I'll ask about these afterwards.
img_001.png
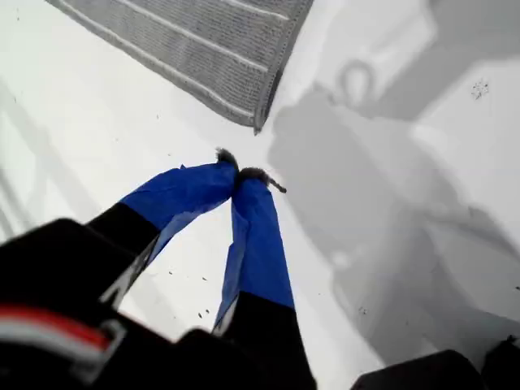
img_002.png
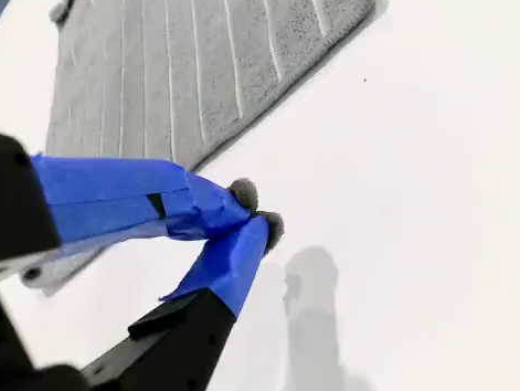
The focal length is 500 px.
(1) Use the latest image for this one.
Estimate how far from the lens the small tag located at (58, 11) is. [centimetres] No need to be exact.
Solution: 50 cm
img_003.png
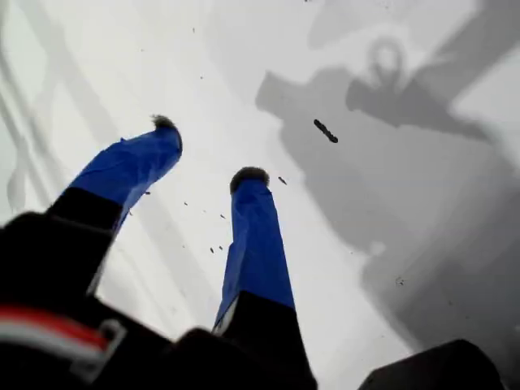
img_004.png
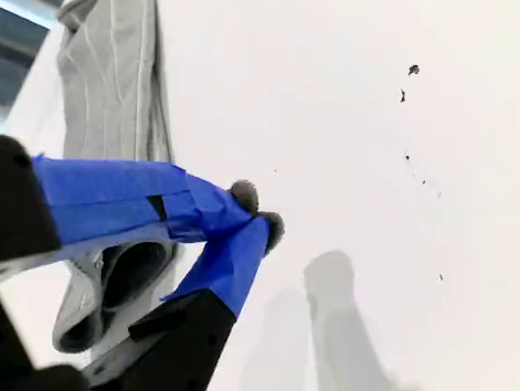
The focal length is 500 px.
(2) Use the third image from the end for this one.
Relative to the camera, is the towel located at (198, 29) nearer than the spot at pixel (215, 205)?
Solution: nope
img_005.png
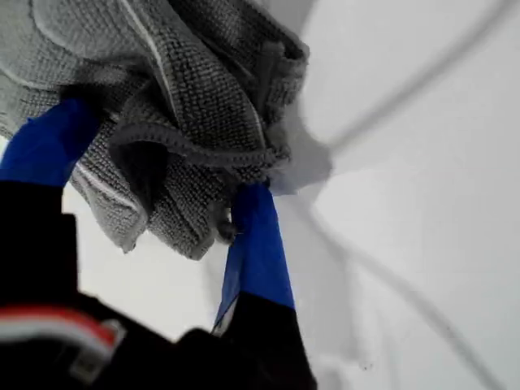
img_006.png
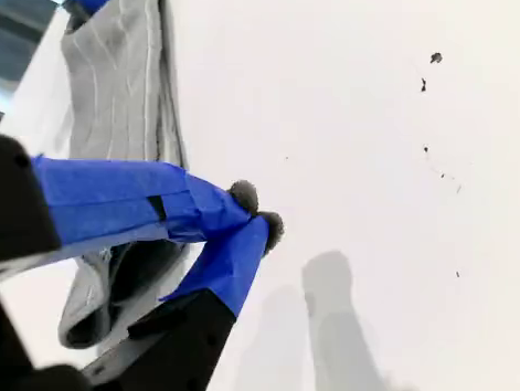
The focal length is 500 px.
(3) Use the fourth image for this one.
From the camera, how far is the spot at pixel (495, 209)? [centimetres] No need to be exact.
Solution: 12 cm
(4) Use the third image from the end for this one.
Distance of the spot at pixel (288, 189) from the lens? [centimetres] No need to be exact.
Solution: 18 cm
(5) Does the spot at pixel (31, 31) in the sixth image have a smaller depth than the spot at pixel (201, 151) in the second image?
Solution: nope
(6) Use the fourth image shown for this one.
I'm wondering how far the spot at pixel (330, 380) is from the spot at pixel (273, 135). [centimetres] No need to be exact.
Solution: 10 cm
